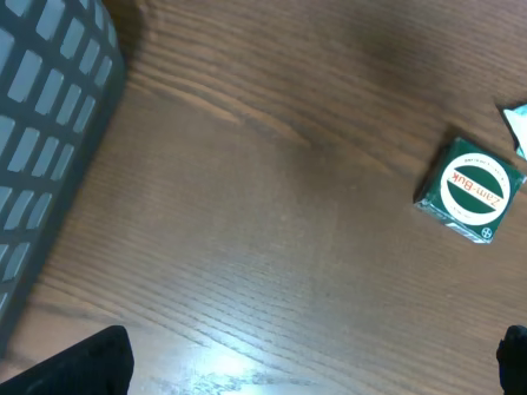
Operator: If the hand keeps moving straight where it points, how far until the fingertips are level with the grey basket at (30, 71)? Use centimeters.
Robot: 13.7 centimeters
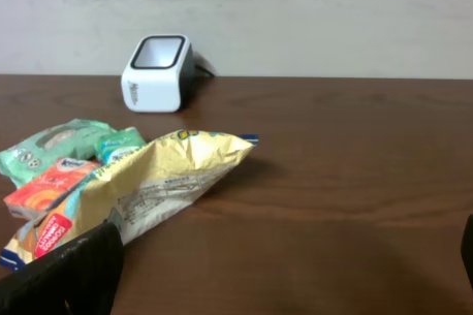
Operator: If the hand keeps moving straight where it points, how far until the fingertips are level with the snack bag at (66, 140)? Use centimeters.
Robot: 27.7 centimeters
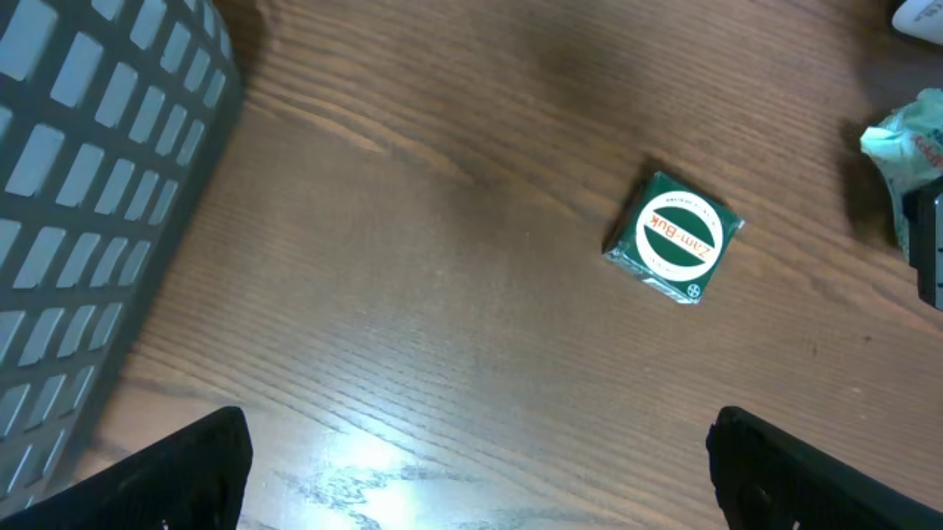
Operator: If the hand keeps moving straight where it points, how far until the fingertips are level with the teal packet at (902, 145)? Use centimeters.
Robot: 22.4 centimeters
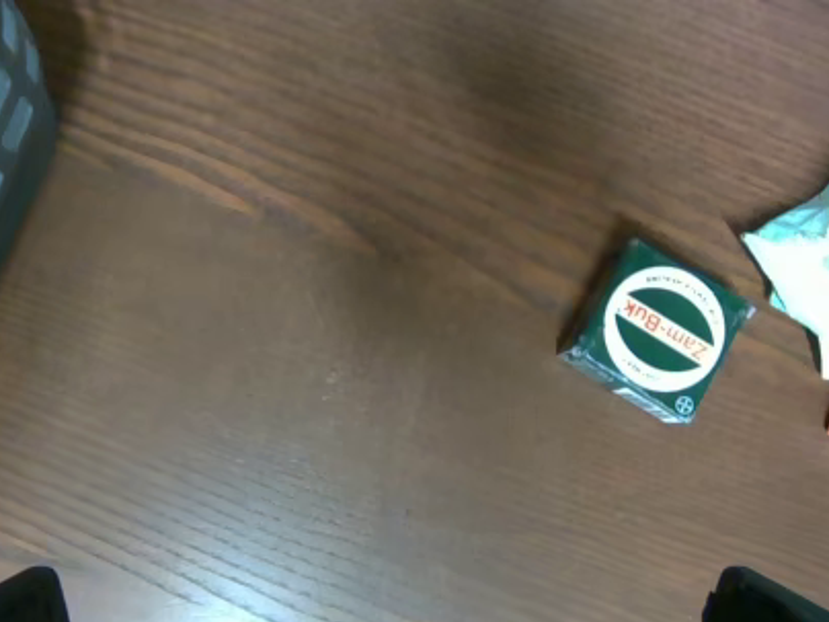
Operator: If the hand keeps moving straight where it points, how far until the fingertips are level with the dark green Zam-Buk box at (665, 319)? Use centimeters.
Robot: 20.8 centimeters
